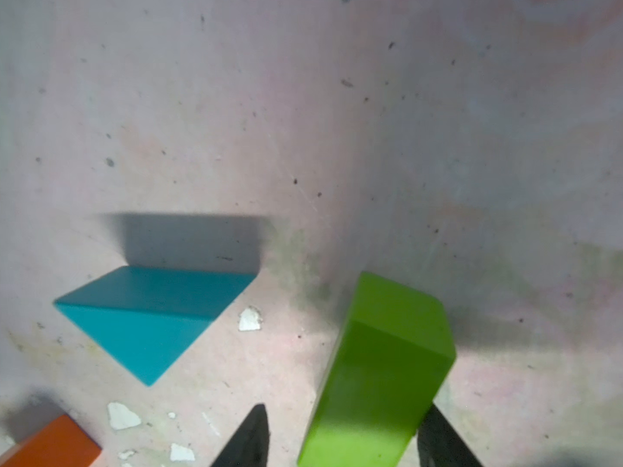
> how do i move the hand so it points straight at the teal triangle at 143,311, left/right and up/down
Answer in cm. Use signs: + is left and down.
(+5.9, -3.1)
> tool tip to the green brick at 394,356, distance please
Answer in cm.
3.2
> How much approach distance remains between the fingertips and the teal triangle at 143,311 (cm)?
0.8
